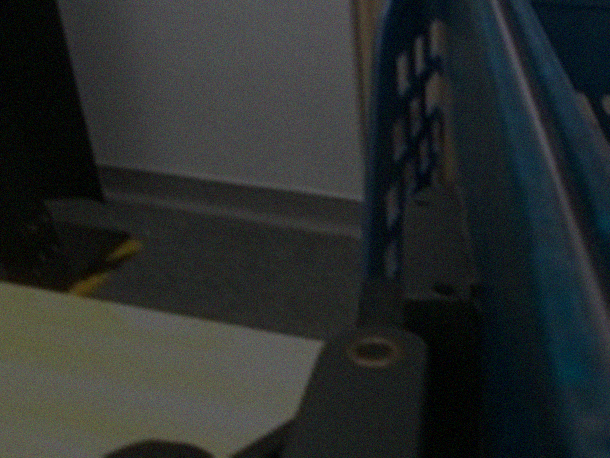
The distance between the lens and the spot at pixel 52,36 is 1.5 m.
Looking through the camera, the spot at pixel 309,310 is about 1.5 m away.
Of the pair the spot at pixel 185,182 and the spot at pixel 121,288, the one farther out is the spot at pixel 185,182.
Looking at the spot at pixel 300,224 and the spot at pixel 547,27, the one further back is the spot at pixel 300,224.
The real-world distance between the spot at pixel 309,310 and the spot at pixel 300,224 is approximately 0.3 m.
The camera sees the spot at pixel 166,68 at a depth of 1.7 m.
